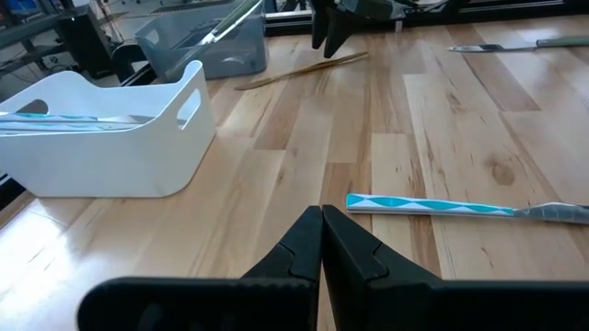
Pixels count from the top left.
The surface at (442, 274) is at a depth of 19.2 cm.
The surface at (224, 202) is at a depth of 26.8 cm.
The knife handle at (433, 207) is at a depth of 22.9 cm.
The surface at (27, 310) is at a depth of 21.0 cm.
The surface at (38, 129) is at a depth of 27.4 cm.
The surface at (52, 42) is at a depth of 320.6 cm.
